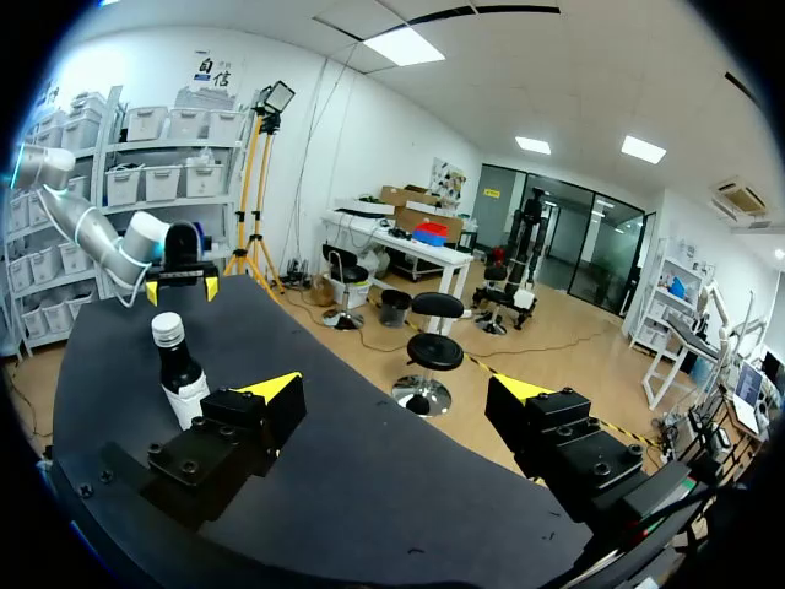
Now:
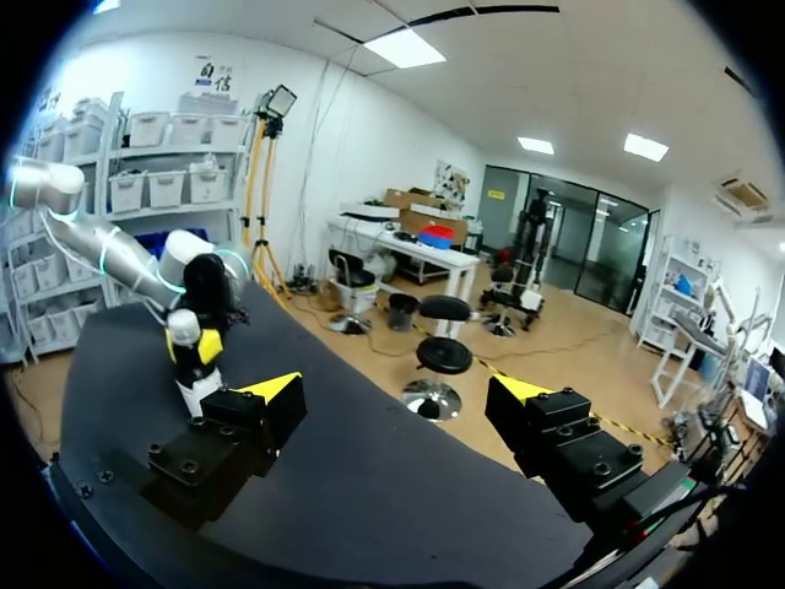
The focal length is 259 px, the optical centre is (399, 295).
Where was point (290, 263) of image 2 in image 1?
[283, 258]
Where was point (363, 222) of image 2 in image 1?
[358, 218]
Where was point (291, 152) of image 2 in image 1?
[287, 148]
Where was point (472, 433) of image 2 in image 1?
[461, 429]
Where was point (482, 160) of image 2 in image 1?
[479, 158]
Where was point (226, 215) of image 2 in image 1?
[221, 209]
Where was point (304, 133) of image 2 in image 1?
[301, 129]
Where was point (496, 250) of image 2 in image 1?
[490, 249]
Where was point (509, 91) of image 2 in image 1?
[508, 91]
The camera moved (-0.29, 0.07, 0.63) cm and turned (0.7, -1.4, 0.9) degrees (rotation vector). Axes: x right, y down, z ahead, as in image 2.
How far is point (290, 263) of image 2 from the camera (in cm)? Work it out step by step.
Match in image 1: (283, 258)
Lens distortion: too large to triangulate
Depth by eye ≈ 238.8 cm
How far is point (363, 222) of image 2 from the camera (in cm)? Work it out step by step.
Match in image 1: (358, 218)
Lens distortion: small
Corrected for the turn = (358, 218) rotated by (-0.7, 1.4, -0.9) degrees = (363, 222)
Shift in x = 363 - 363 = 0 px, too small to triangulate
Depth by eye ≈ 212.0 cm
